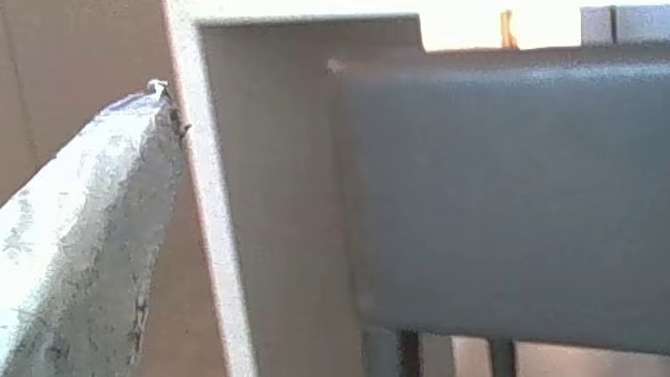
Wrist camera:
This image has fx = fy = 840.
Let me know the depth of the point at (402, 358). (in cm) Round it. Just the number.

79

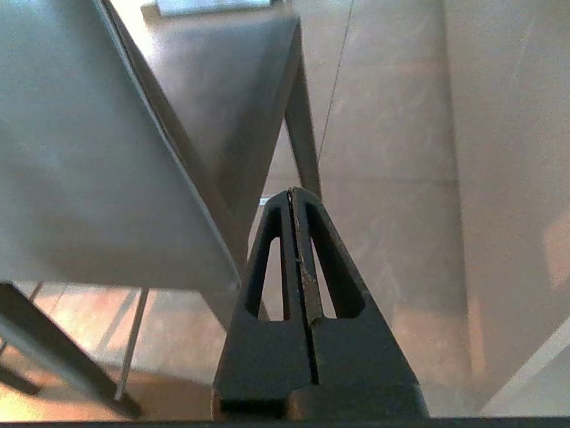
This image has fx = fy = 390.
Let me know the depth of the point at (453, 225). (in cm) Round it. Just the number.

89

